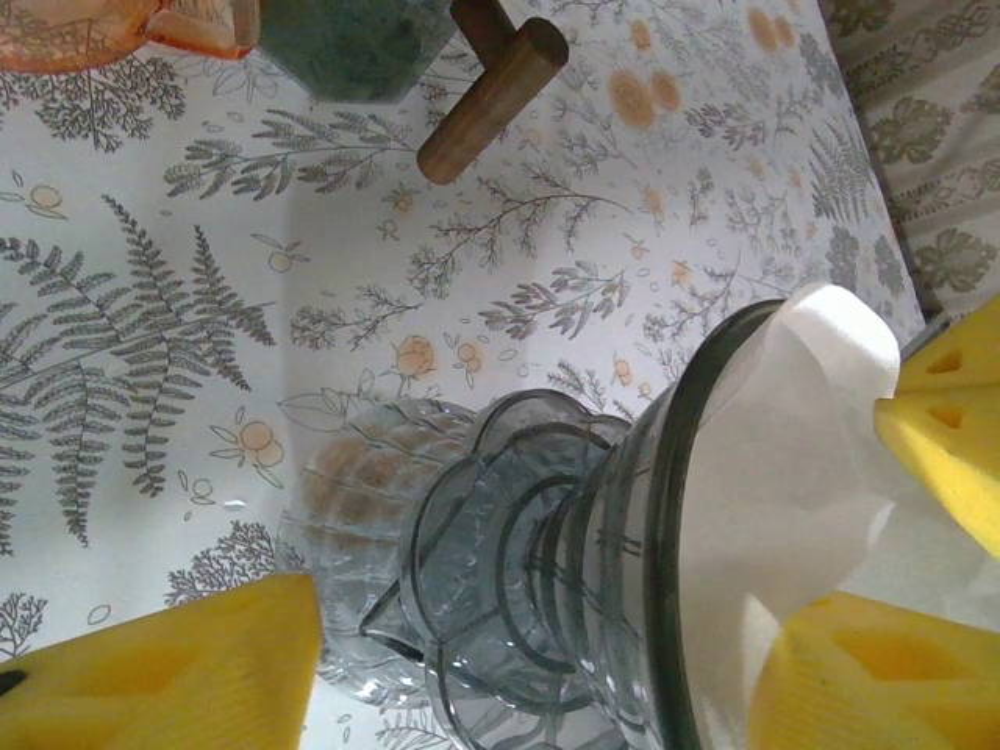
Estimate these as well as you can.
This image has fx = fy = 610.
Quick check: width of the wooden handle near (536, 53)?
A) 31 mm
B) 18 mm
B) 18 mm
